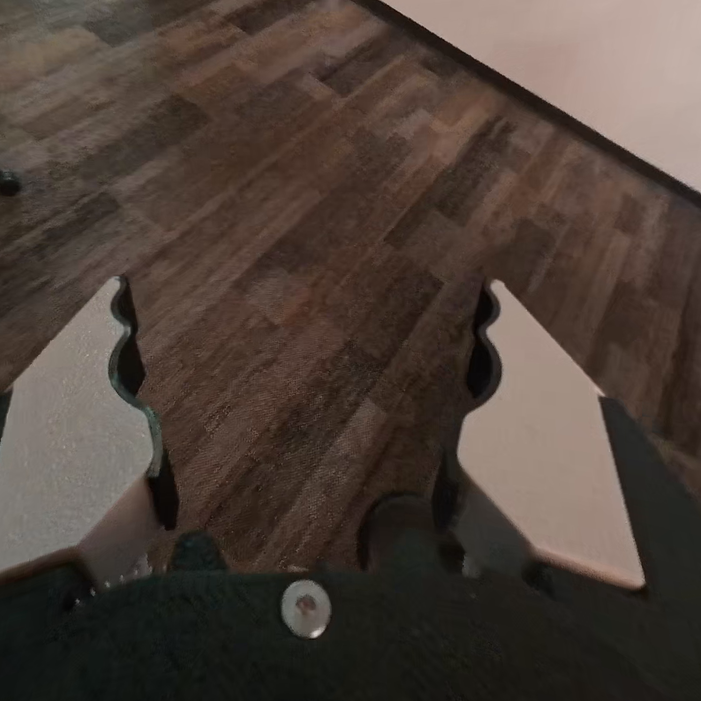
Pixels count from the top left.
Input: Taking depth into account, what's the distance between the surface at column 62, row 197 and the surface at column 85, row 159? Tell me briefly.
Output: It's about 16.6 centimetres.
Input: Checking: how far is the surface at column 62, row 197 from my camera right now? Tell me briefly.
Output: Around 116.3 centimetres.
Input: Estimate the camera's range to the surface at column 565, row 446. Tell me briefly.
Output: I'd estimate 8.0 centimetres.
Input: Is the surface at column 206, row 171 more than 90 centimetres from where the picture was taken? Return a boolean.
Output: true
